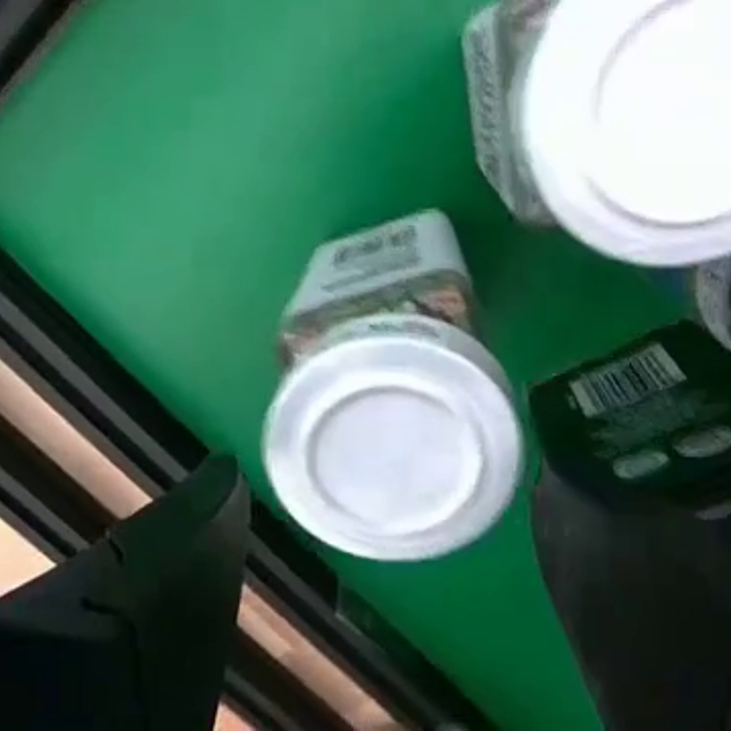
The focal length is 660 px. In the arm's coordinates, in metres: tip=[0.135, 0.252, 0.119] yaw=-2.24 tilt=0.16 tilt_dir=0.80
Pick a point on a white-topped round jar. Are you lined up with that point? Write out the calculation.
White-topped round jar: at (388, 437)
Where the gripper would land: (395, 438)
Error right in the image: about -0.001 m
Error up in the image: about 0.000 m
Image right, in the arm's axes = (cos(yaw), sin(yaw)) = (cos(-2.24), sin(-2.24)) = (-0.620, -0.784)
Image up, in the arm's axes = (-sin(yaw), cos(yaw)) = (0.784, -0.620)
Move = error right * image right + error up * image up = -0.001 * (-0.620, -0.784) + 0.000 * (0.784, -0.620) = (0.001, 0.001) m
Goal = tip + move = (0.135, 0.252) + (0.001, 0.001) = (0.136, 0.253) m
Length of the move = sqrt(0.001^2 + 0.001^2) = 0.001 m
Lined up (within 0.02 m)? 0.001 < 0.02, so yes
